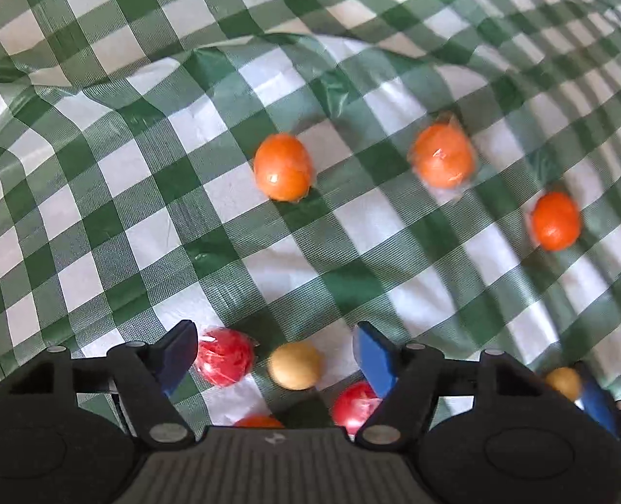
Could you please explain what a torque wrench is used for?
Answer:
A torque wrench is used to tighten bolts or nuts to a specific torque.
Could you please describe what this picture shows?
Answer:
Several small round orange, red and yellowish items lie on a green and white checkered cloth, with dark gripper parts along the bottom of the view.
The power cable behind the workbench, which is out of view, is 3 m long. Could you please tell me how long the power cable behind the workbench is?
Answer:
It is 3 m long.
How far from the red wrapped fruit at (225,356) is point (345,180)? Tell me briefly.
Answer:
Roughly 12.4 centimeters.
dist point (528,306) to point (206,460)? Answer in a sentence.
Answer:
My estimate is 20.9 centimeters.
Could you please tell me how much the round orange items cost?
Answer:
Sorry, the photo can't tell me that.
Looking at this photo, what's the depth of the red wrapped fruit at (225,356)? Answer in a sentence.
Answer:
The red wrapped fruit at (225,356) sits about 17.5 centimeters away.
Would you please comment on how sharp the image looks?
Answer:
The image is somewhat soft, though the main objects are still easy to make out.
